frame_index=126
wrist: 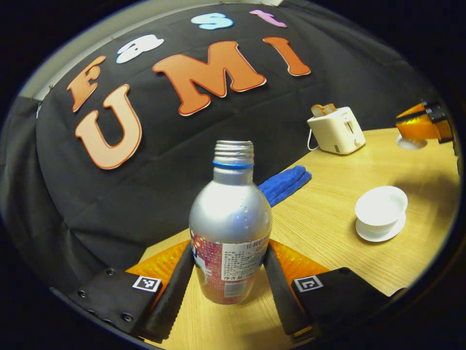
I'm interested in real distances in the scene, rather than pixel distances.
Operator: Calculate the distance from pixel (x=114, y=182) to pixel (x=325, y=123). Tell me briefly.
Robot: Around 661 millimetres, point to point.
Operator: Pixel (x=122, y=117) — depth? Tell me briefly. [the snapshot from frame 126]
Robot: Somewhere near 343 millimetres.
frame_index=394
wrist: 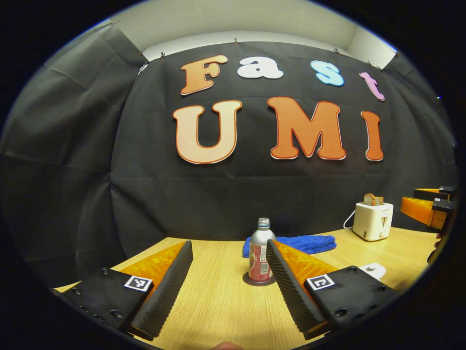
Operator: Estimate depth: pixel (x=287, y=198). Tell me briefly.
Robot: Estimated at 518 millimetres.
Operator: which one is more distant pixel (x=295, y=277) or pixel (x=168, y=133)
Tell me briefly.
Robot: I'd go with pixel (x=168, y=133).
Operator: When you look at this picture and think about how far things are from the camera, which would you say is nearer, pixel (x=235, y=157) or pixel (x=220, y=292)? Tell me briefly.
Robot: I'd say pixel (x=220, y=292).
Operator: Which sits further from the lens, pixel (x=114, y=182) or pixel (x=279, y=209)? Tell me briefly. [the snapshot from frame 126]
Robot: Looks like pixel (x=114, y=182).
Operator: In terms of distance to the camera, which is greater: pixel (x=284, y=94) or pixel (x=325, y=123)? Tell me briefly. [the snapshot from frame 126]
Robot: Pixel (x=284, y=94) is deeper.
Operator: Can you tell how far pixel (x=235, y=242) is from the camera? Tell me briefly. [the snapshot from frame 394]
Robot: It's roughly 531 millimetres from the lens.
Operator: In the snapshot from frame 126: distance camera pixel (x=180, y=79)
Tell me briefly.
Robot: Roughly 354 millimetres.
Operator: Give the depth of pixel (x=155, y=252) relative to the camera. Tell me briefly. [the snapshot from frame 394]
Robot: It's roughly 395 millimetres from the lens.
